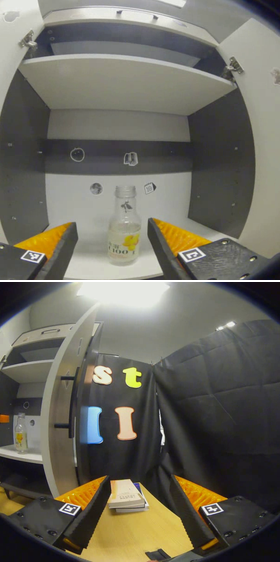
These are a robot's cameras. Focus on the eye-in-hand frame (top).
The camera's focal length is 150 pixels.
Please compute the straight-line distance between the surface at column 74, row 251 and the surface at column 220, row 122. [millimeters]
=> 565 millimetres
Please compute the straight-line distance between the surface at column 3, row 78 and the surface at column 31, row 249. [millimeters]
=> 250 millimetres
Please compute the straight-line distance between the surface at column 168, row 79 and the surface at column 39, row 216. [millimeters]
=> 532 millimetres
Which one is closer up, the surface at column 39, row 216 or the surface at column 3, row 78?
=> the surface at column 3, row 78
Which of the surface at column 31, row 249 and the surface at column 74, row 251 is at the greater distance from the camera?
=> The surface at column 74, row 251 is further away.
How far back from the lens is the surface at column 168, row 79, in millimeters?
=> Its depth is about 320 millimetres.
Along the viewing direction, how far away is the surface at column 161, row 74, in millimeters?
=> 302 millimetres, roughly.
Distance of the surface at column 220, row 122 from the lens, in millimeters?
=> It's about 400 millimetres away.
